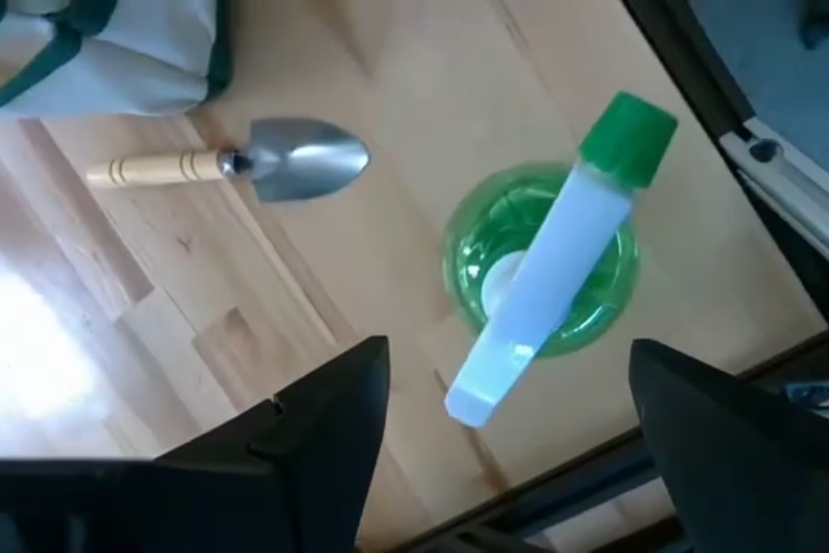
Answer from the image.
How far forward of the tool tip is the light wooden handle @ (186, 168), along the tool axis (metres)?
About 0.19 m
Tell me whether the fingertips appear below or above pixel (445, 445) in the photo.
Above
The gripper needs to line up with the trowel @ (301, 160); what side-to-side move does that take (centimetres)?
10 cm to the left
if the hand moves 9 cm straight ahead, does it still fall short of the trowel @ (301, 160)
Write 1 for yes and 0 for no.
1
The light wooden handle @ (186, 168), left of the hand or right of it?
Left
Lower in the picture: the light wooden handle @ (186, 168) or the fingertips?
The fingertips
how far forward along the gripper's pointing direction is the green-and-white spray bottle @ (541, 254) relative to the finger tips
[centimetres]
About 1 cm
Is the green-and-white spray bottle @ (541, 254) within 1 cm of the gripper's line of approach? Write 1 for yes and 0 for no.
0
